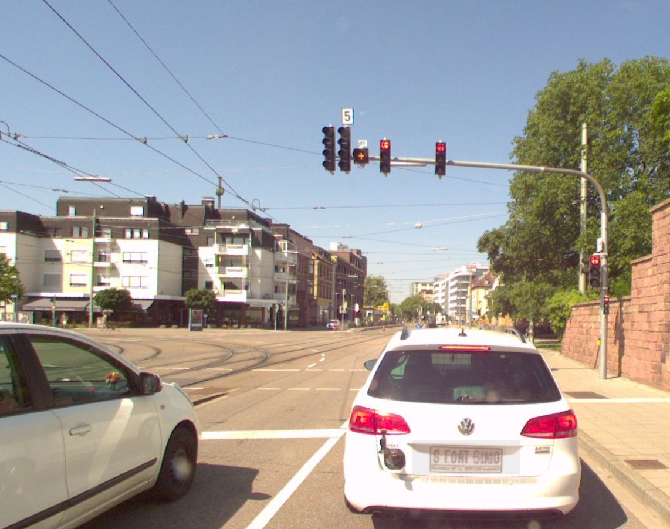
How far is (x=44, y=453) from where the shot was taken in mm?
3476

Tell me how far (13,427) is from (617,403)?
878cm

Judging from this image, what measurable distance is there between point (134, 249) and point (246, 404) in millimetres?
64136

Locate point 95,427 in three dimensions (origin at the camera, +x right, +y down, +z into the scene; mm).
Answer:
(-1500, 1054, 3957)

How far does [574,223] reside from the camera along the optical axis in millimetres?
25378

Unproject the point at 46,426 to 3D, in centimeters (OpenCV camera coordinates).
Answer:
(-159, 93, 353)

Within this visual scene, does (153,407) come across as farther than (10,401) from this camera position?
Yes

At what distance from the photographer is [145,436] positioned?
454 centimetres

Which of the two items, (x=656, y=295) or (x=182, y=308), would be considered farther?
(x=182, y=308)

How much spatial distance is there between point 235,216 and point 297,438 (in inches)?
2865

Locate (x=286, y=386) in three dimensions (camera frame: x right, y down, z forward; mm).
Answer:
(-982, 2707, 12910)

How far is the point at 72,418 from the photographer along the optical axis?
3.77 m

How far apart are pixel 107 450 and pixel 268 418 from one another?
496 centimetres

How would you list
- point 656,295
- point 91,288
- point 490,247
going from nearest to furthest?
point 656,295 < point 490,247 < point 91,288

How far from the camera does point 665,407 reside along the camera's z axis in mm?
8219

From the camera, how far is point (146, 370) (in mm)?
4611

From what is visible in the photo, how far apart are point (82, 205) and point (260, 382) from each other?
68.6 meters

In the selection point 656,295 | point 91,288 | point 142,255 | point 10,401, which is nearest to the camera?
point 10,401

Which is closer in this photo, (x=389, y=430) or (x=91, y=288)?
(x=389, y=430)

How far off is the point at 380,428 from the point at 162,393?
1994 mm

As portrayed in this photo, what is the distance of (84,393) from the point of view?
3.85 meters

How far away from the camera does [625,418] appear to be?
738 centimetres

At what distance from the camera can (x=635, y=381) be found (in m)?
12.3
